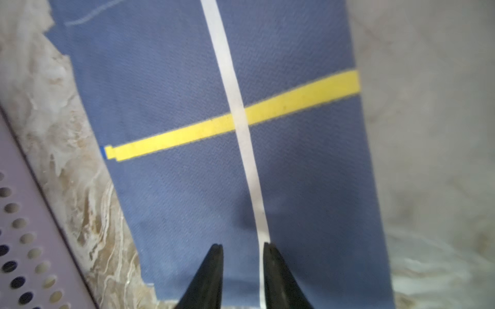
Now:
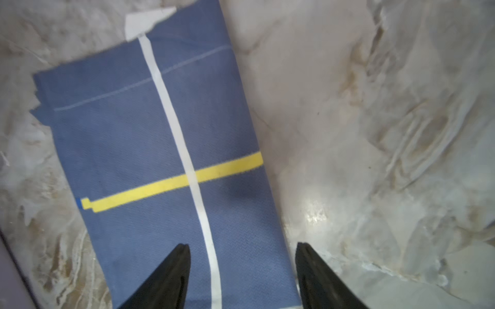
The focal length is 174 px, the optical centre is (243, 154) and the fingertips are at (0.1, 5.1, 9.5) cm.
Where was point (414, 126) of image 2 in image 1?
out of view
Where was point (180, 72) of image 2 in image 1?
out of view
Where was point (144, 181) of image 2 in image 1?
[175, 123]
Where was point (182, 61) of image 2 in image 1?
out of view
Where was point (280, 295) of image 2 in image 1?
[367, 297]
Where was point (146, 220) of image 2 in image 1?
[177, 176]
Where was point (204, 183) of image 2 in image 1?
[258, 126]
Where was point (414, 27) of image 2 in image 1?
out of view
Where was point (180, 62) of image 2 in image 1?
out of view
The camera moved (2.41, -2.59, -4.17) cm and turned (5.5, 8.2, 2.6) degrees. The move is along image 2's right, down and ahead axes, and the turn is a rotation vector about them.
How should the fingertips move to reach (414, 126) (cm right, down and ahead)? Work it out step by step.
In image 1: out of view, so can't triangulate
Depth by eye ~ 11.5 cm
Right of the camera ~ 11.3 cm
Down from the camera ~ -1.7 cm
Offset = (right, down, depth) - fingertips = (11.3, -1.7, 11.5) - (0.1, 5.1, 9.5) = (11.2, -6.8, 2.0) cm
Between the fingers? no
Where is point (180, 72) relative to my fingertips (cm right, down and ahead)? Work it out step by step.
In image 1: out of view, so can't triangulate
Depth by eye ~ 12.1 cm
Right of the camera ~ -4.4 cm
Down from the camera ~ -5.3 cm
Offset = (right, down, depth) - fingertips = (-4.4, -5.3, 12.1) - (0.1, 5.1, 9.5) = (-4.5, -10.4, 2.6) cm
Between the fingers? no
